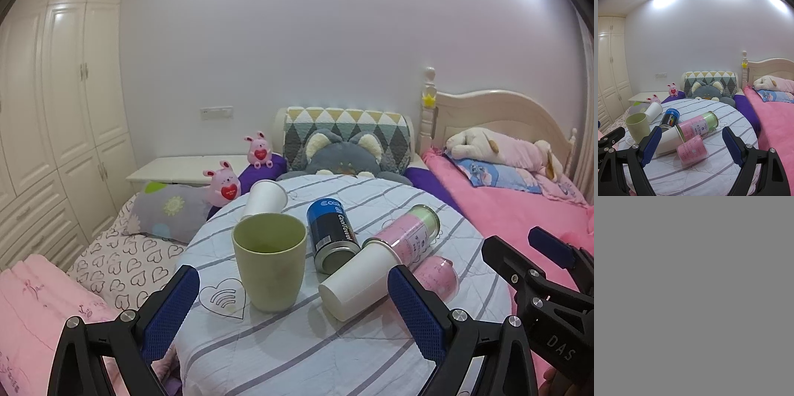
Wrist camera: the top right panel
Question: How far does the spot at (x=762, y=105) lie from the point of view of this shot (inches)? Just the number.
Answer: 28.6

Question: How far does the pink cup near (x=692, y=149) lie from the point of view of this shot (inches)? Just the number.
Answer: 7.7

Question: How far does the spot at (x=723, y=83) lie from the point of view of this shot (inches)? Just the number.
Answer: 43.0

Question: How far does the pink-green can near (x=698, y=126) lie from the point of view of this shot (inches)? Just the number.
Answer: 11.0

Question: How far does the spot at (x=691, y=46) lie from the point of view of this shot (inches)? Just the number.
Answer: 46.1

